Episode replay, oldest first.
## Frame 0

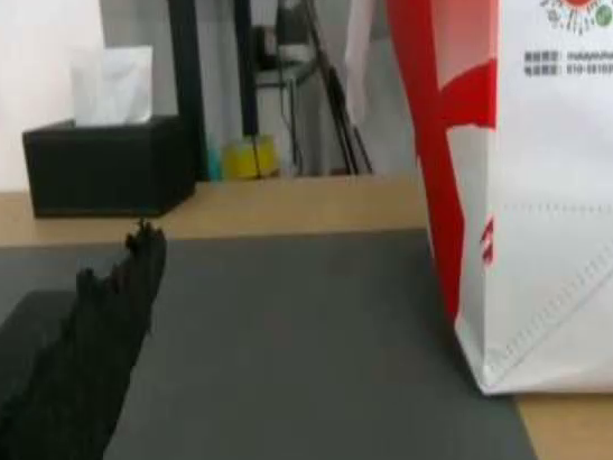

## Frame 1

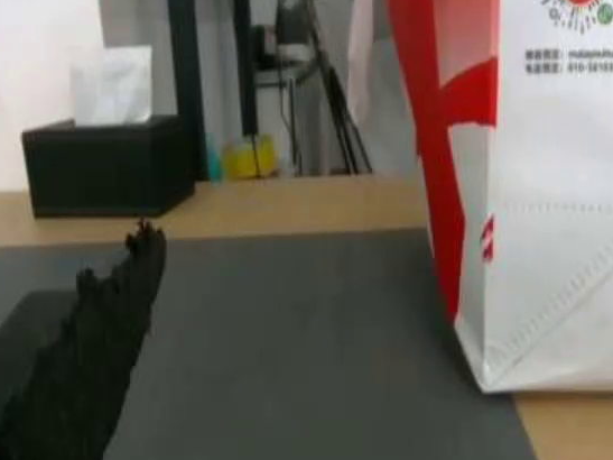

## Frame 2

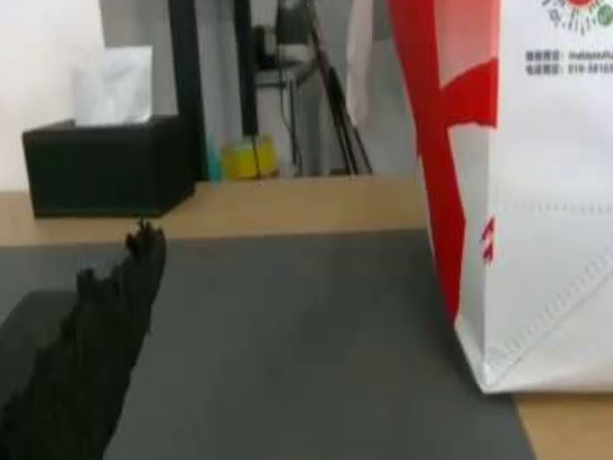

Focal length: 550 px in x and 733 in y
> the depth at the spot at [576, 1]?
Depth: 0.310 metres.
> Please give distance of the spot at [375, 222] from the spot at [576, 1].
Best guess: 0.399 metres.
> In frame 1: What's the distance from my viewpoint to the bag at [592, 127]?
I'd estimate 0.316 metres.
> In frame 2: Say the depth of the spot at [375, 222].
About 0.692 metres.
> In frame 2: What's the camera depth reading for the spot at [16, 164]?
0.990 metres from the camera.
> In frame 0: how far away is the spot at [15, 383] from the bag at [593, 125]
It comes to 0.324 metres.
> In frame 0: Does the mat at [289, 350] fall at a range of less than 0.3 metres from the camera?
no
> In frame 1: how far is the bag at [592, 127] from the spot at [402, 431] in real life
It's about 0.184 metres.
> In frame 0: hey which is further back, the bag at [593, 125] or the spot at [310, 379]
The spot at [310, 379].
